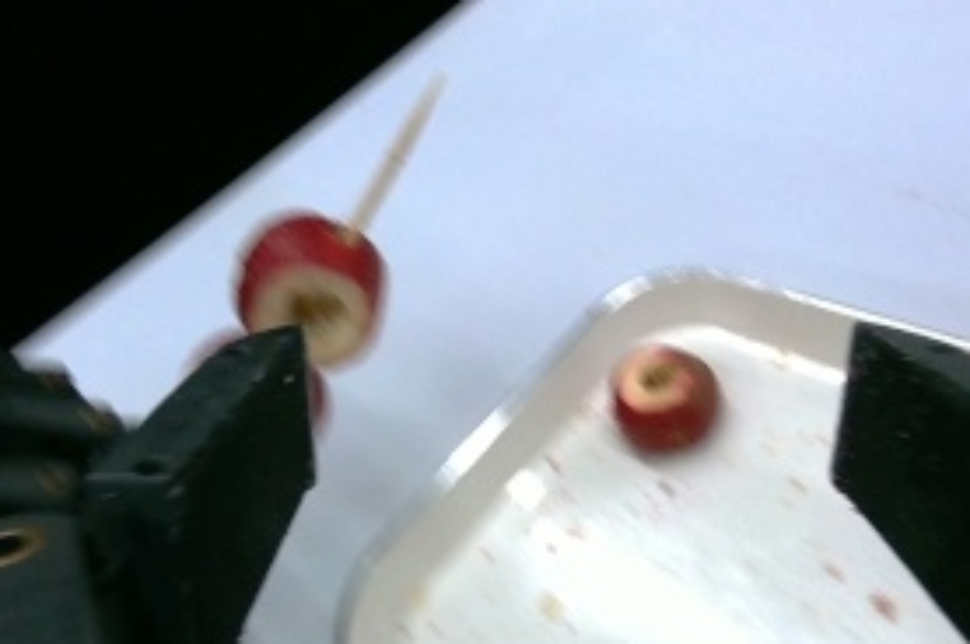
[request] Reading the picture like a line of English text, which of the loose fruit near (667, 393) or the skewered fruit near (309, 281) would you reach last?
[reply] the loose fruit
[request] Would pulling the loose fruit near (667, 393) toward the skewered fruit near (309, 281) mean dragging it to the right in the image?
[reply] no
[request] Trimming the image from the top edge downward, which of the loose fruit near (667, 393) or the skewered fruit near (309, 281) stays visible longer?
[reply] the loose fruit
